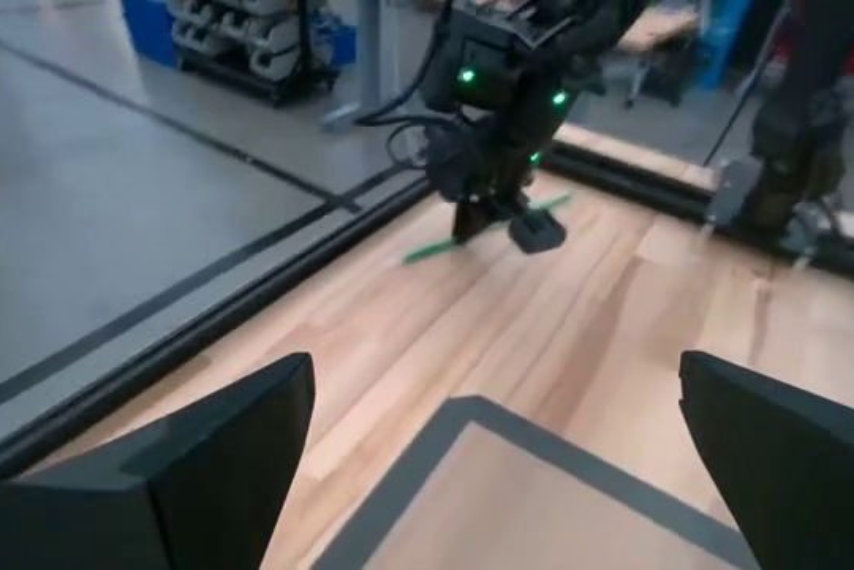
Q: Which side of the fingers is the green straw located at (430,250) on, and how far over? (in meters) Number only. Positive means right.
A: -0.037
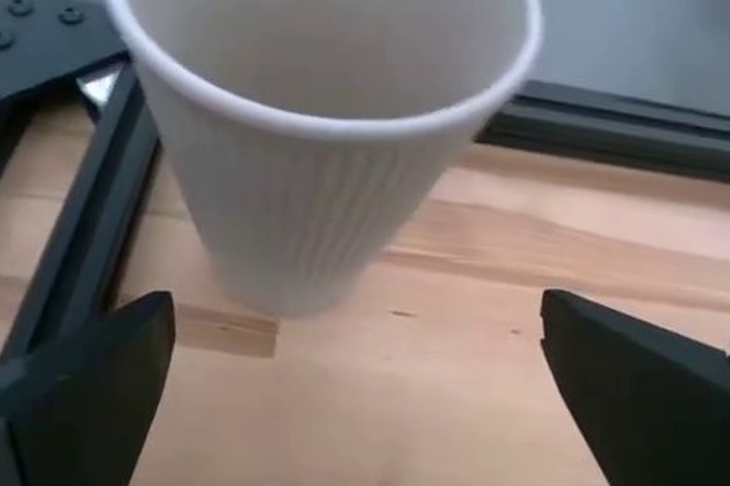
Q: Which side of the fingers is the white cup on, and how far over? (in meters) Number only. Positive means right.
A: -0.005
